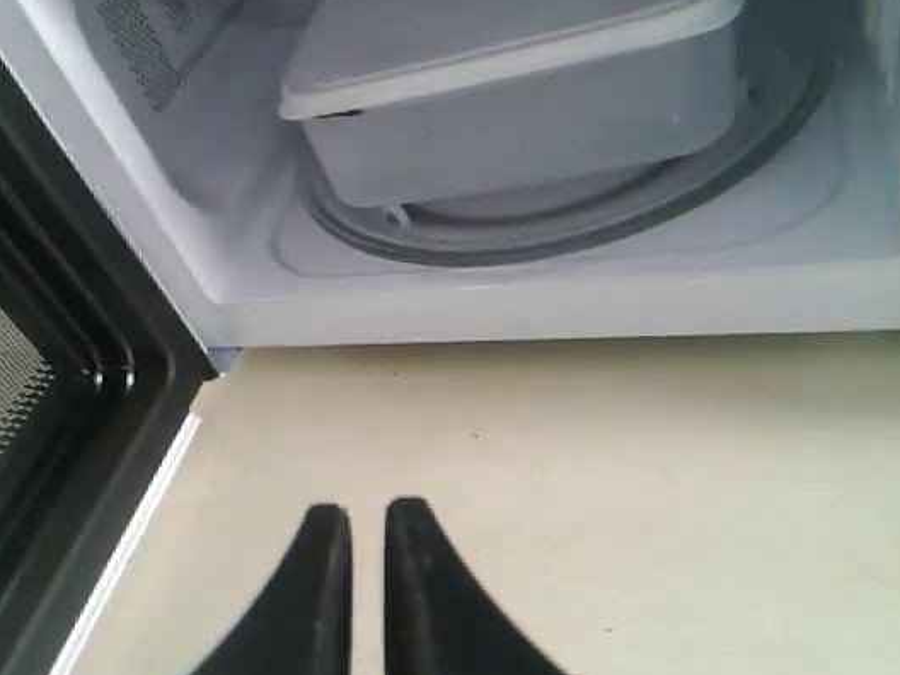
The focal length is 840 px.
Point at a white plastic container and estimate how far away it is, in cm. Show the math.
Pixel: (444, 80)
Opposite edges: (283, 84), (735, 84)
Apparent size = 735 - 283 = 452 px
Physical size ≈ 17.8 cm
Distance from the camera = focal length × physical size / apparent size = 840 × 17.8 / 452 = 33.1 cm
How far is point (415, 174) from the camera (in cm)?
36.2
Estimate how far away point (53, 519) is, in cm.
33.5
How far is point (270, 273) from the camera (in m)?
0.399
